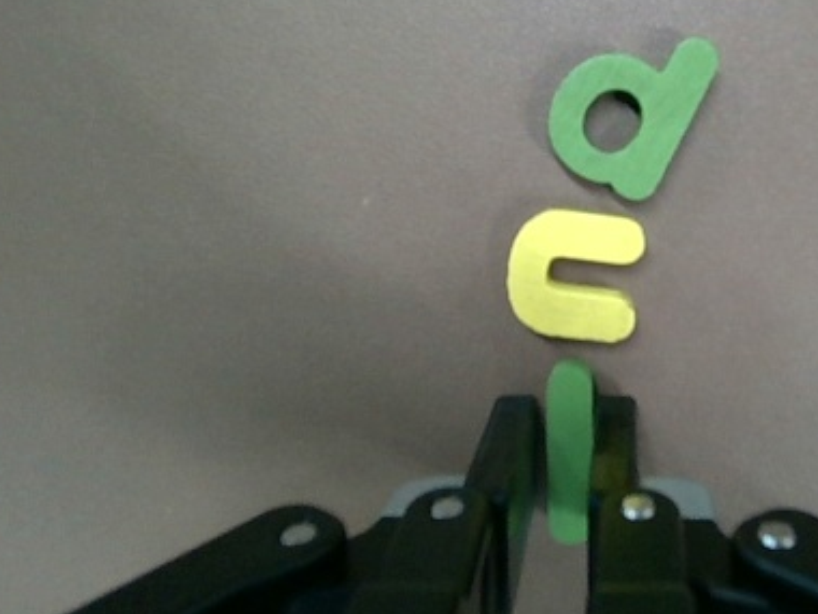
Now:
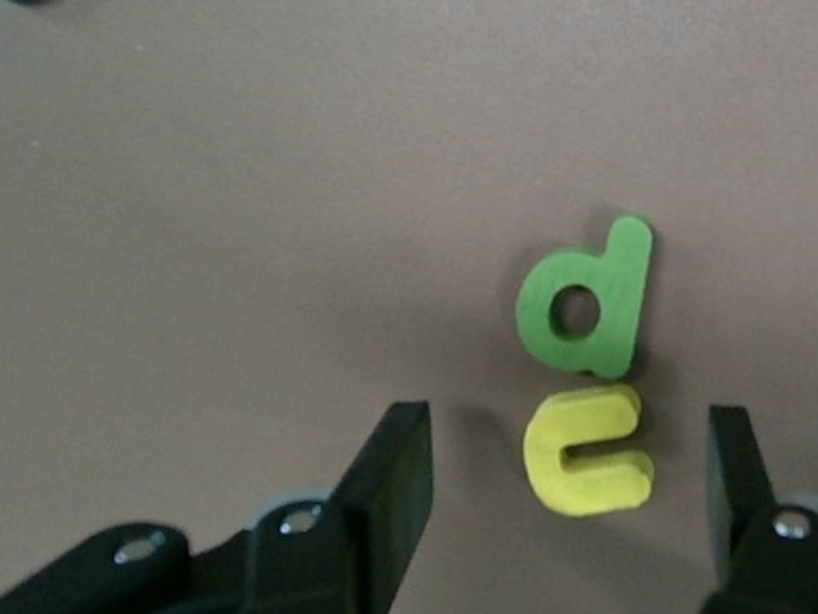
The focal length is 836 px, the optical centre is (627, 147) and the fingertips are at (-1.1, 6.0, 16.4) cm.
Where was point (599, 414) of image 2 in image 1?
[603, 235]
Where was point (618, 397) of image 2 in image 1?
[629, 223]
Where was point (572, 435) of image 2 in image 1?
[567, 248]
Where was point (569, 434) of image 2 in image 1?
[565, 246]
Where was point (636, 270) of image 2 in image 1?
[690, 95]
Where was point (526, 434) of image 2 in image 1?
[520, 231]
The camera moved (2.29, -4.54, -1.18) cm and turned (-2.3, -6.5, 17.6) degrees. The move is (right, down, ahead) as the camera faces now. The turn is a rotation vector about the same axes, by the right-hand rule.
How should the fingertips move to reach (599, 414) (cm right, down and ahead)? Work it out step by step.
In image 1: (603, 235)
Lens distortion: small
Corrected for the turn = (603, 235) rotated by (2.3, 6.5, -17.6) degrees = (719, 191)
Disparity in y = 191 - 414 = -223 px
Pixels from centre = 191 - 147 = 44 px
Depth = (focal length * move down - pixels from centre * move ahead) / disparity = (836 * (-4.54) - 44 * (-1.18)) / (-223) = (-3795.44 - (-51.92)) / (-223) = -3743.52 / (-223) = 16.8 cm
Right of the camera = (x - centre x) * depth / focal length = (599 - 627) * 16.8 / 836 = -0.6 cm
Down from the camera = (y - centre y) * depth / focal length = (414 - 147) * 16.8 / 836 = 5.4 cm
Offset = (right, down, depth) - fingertips = (-0.6, 5.4, 16.8) - (-1.1, 6.0, 16.4) = (0.5, -0.6, 0.4) cm
Between the fingers? yes
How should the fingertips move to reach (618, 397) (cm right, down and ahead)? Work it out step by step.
In image 1: (629, 223)
Lens distortion: small
Corrected for the turn = (629, 223) rotated by (2.3, 6.5, -17.6) degrees = (741, 172)
Disparity in y = 172 - 397 = -225 px
Pixels from centre = 172 - 147 = 25 px
Depth = (focal length * move down - pixels from centre * move ahead) / disparity = (836 * (-4.54) - 25 * (-1.18)) / (-225) = (-3795.44 - (-29.5)) / (-225) = -3765.94 / (-225) = 16.7 cm
Right of the camera = (x - centre x) * depth / focal length = (618 - 627) * 16.7 / 836 = -0.2 cm
Down from the camera = (y - centre y) * depth / focal length = (397 - 147) * 16.7 / 836 = 5.0 cm
Offset = (right, down, depth) - fingertips = (-0.2, 5.0, 16.7) - (-1.1, 6.0, 16.4) = (0.9, -1.0, 0.3) cm
Between the fingers? maybe
